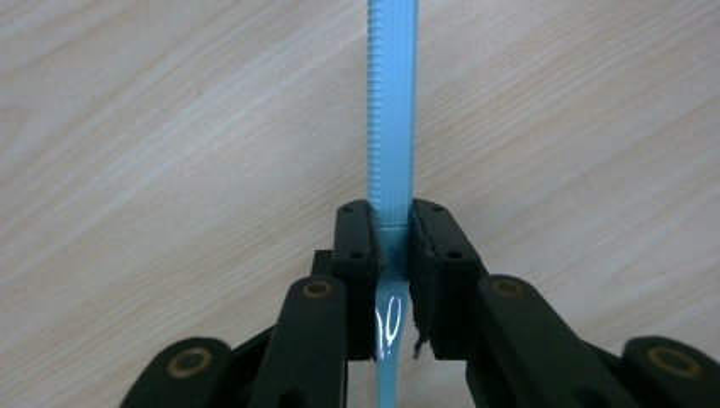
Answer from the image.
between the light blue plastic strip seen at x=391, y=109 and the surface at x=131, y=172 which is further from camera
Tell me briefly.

The surface at x=131, y=172.

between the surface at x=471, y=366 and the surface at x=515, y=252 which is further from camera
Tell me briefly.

The surface at x=515, y=252.

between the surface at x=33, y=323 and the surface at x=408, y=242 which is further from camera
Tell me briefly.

The surface at x=33, y=323.

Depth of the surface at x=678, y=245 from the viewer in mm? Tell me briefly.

Looks like 138 mm.

